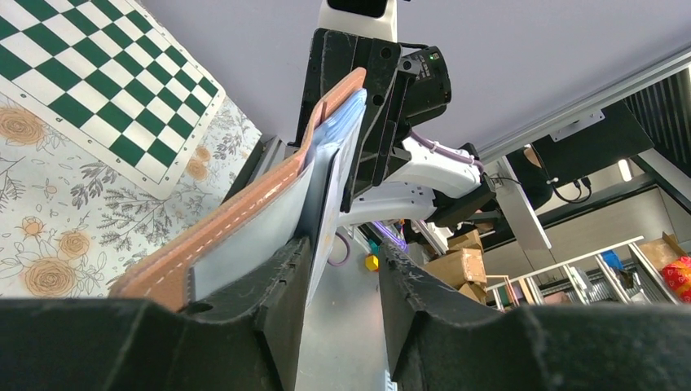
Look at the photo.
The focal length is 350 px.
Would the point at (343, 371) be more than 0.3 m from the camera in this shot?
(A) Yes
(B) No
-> (A) Yes
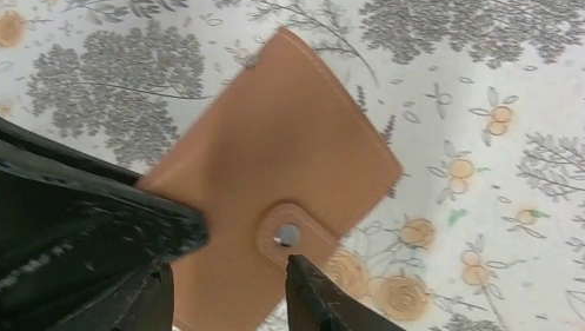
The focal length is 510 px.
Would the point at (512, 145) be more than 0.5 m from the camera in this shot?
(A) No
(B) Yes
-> (A) No
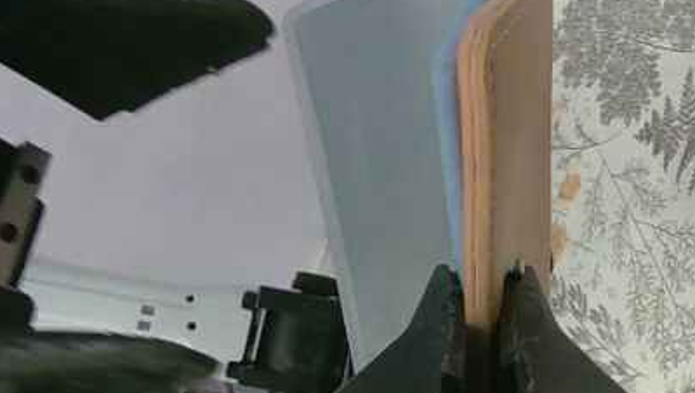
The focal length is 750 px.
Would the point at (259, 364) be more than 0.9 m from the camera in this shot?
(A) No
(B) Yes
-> (A) No
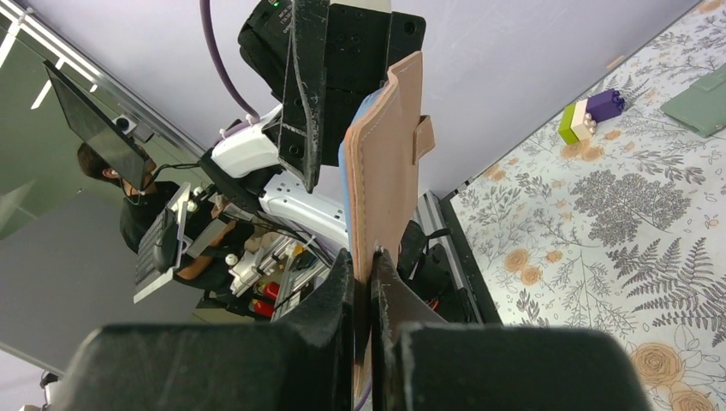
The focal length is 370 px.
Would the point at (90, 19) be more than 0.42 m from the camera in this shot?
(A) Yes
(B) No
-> (A) Yes
